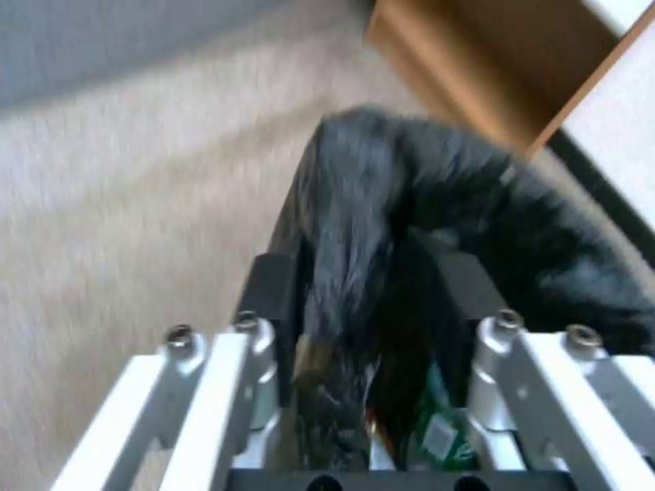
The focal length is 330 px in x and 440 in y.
Which is the more faraway one, the spot at pixel column 196, row 24 or the spot at pixel column 92, row 35? Answer: spot at pixel column 196, row 24
What is the depth value of the spot at pixel column 110, row 144? (Unit: m) Answer: 0.433
depth from camera for the spot at pixel column 93, row 408
(Unit: m) Answer: 0.315
